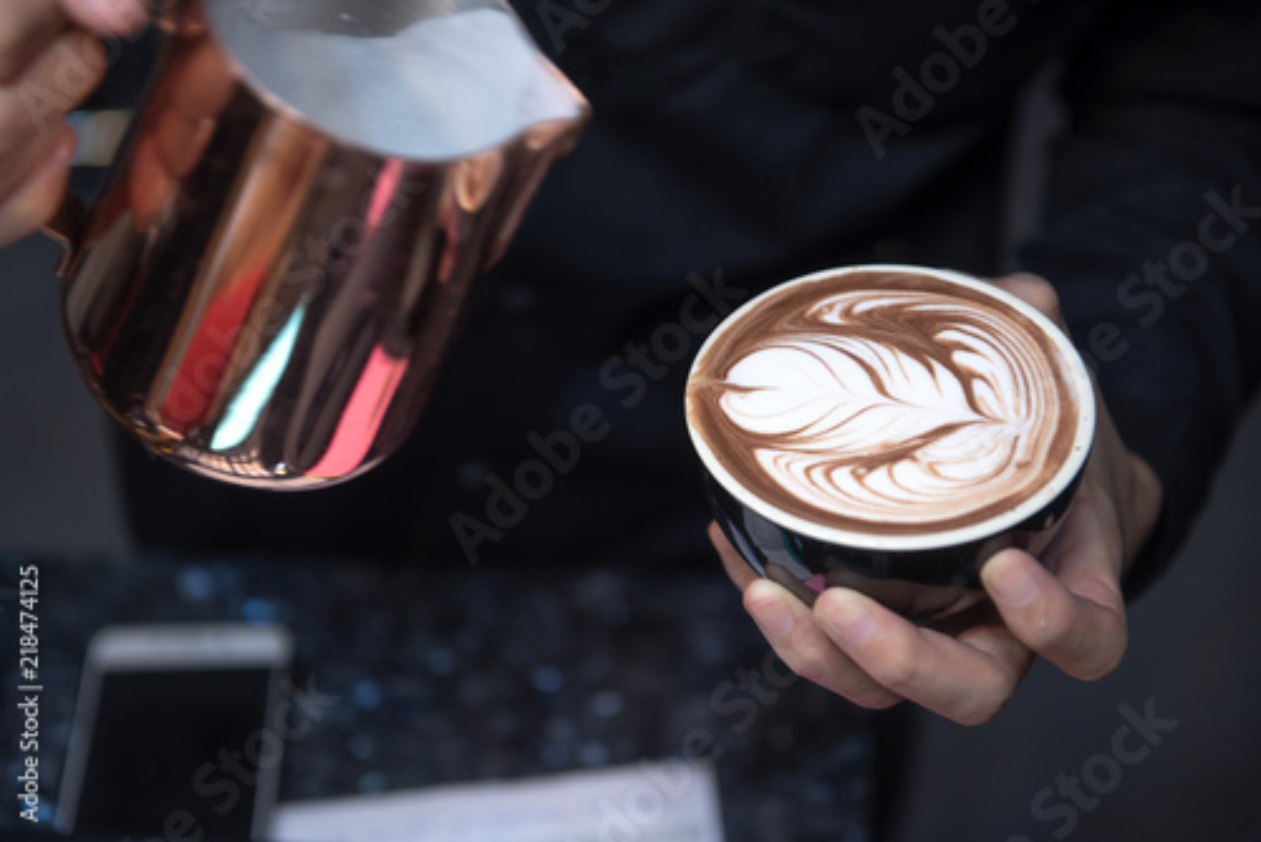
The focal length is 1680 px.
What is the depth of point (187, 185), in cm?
40.0
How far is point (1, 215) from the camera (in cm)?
41.4
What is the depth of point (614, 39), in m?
0.576
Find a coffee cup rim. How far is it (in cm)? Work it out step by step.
Pixel: (944, 535)
Edges: (692, 434), (1095, 419)
Size in pixels = √((1095 − 692)² + (434 − 419)²) = 403 px
Actual size ≈ 10.5 cm
Distance = focal length × actual size / size in pixels = 1680 × 10.5 / 403 = 43.8 cm
